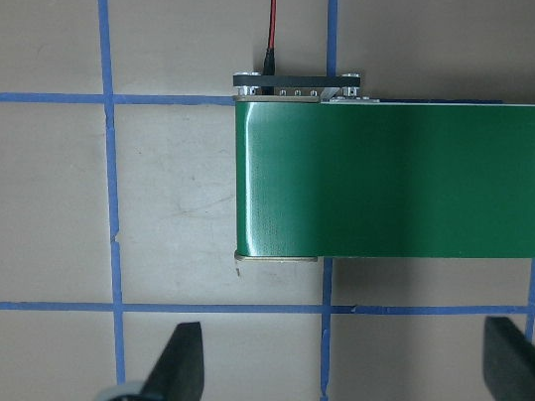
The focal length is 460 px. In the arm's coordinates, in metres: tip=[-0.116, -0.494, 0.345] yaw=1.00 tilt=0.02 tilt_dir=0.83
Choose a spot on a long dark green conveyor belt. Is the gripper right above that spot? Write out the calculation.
Long dark green conveyor belt: at (341, 180)
Where the gripper would land: (312, 190)
Gap right in the image ≈ 0.029 m
Gap up in the image ≈ 0.010 m
Image right, in the arm's axes = (cos(yaw), sin(yaw)) = (cos(1.00), sin(1.00)) = (0.540, 0.841)
Image up, in the arm's axes = (-sin(yaw), cos(yaw)) = (-0.841, 0.540)
Move = gap right × image right + gap up × image up = 0.029 × (0.540, 0.841) + 0.010 × (-0.841, 0.540) = (0.007, 0.030) m
Goal = tip + move = (-0.116, -0.494) + (0.007, 0.030) = (-0.109, -0.464) m
Length of the move = √(0.007² + 0.030²) = 0.031 m
Lined up (within 0.02 m)? 0.031 ≥ 0.02, so no
